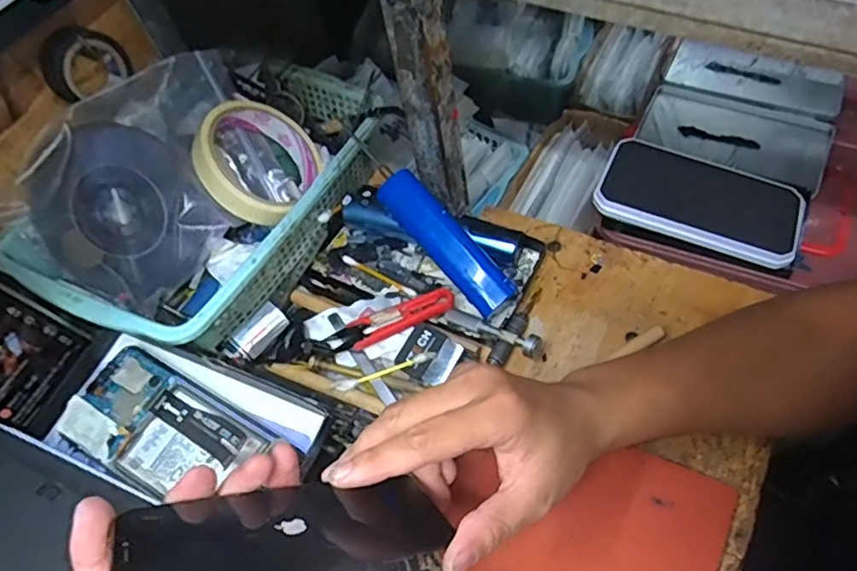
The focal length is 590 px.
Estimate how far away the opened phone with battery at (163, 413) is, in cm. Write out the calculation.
Edge pixels: (85, 386), (222, 479)
Actual size: about 10.6 cm
Size in pixels = sqrt((222 - 85)^2 + (479 - 386)^2) = 166 px
Distance = focal length * actual size / size in pixels = 590 * 10.6 / 166 = 37.7 cm
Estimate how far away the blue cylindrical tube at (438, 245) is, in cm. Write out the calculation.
Edge pixels: (387, 179), (506, 308)
Actual size: about 13.7 cm
Size in pixels = sqrt((506 - 387)^2 + (308 - 179)^2) = 176 px
Distance = focal length * actual size / size in pixels = 590 * 13.7 / 176 = 45.9 cm
